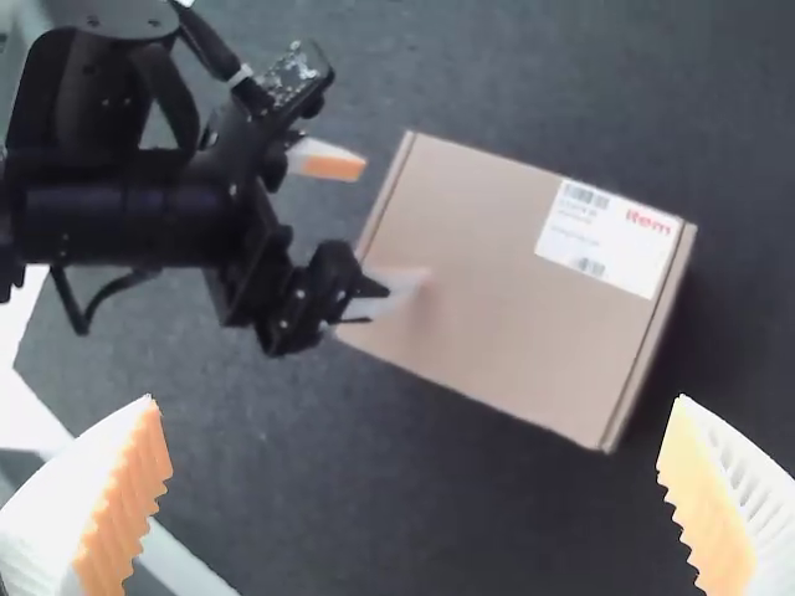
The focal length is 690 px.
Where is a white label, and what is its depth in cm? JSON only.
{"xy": [605, 237], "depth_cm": 34.1}
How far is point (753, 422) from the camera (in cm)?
37.5
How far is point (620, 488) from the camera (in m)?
0.399
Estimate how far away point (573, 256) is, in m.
0.346
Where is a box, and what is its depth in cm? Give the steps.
Pixel: (521, 304)
Opposite edges: (469, 396), (554, 173)
Size in pixels = √((554 - 469)² + (396 - 173)²) = 239 px
True size ≈ 12.8 cm
Distance = focal length × true size / size in pixels = 690 × 12.8 / 239 = 37.0 cm
